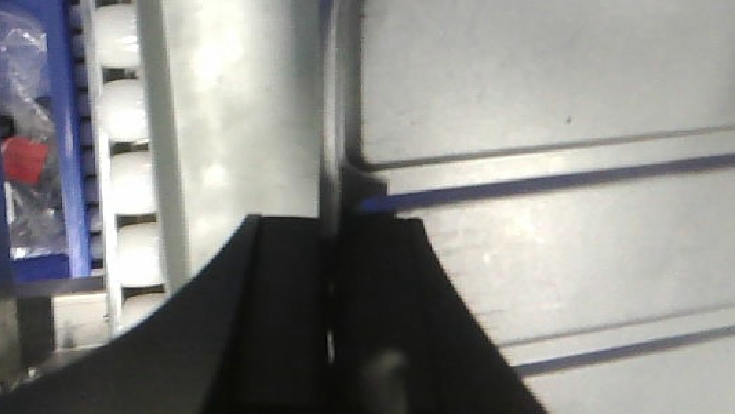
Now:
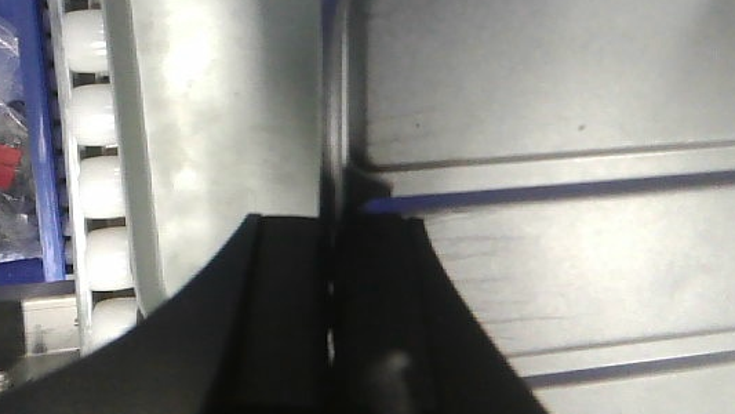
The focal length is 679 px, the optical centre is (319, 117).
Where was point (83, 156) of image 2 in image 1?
[114, 152]
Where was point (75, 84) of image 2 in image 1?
[106, 80]
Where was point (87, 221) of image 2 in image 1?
[118, 217]
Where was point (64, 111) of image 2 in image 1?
[94, 106]
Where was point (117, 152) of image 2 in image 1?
[148, 148]
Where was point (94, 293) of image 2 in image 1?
[124, 289]
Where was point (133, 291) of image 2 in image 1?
[162, 288]
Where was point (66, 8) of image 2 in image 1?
[97, 3]
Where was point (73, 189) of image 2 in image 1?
[104, 185]
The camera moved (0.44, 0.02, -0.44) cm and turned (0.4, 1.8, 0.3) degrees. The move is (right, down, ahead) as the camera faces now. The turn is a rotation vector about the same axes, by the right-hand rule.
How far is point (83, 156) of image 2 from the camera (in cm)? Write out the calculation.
Same point in image 1: (114, 152)
Lens distortion: small
Without the rotation = (114, 152) rotated by (-0.4, -1.8, -0.3) degrees = (91, 158)
Parallax in x = 91 - 83 = 8 px, too small to triangulate
Depth ≈ 32.7 cm
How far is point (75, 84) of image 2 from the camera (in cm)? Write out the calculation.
Same point in image 1: (106, 80)
Lens distortion: small
Without the rotation = (106, 80) rotated by (-0.4, -1.8, -0.3) degrees = (82, 86)
Parallax in x = 82 - 75 = 7 px, too small to triangulate
Depth ≈ 32.9 cm
